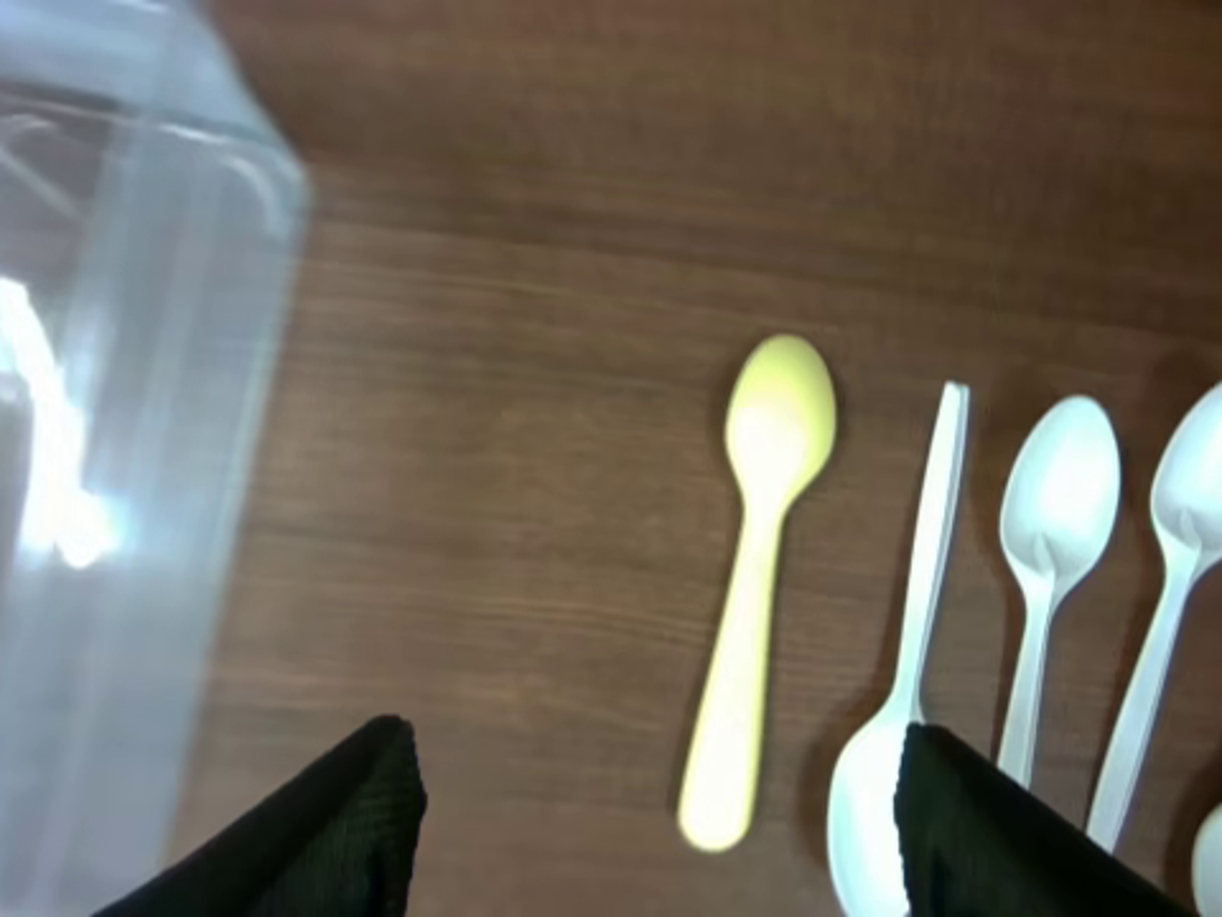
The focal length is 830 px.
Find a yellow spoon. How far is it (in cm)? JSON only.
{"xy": [780, 411], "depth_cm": 25.6}
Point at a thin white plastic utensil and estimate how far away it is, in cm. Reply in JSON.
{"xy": [1220, 457], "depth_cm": 26.1}
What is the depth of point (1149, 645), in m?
0.27
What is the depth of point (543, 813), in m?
0.25
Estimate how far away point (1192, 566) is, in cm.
26.5
